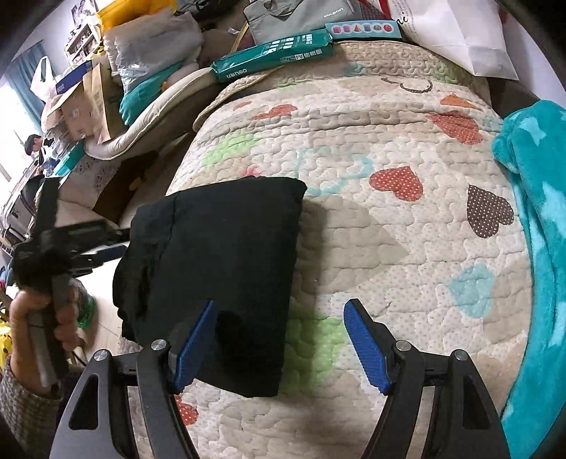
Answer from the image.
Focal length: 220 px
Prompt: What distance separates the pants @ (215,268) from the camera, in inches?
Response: 6.2

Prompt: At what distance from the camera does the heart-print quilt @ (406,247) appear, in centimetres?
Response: 18.2

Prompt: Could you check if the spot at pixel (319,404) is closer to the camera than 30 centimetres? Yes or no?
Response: yes

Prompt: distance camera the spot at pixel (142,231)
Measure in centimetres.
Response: 18.9

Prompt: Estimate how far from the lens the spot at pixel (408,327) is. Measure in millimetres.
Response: 146

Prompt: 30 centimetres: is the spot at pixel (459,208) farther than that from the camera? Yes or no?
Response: no

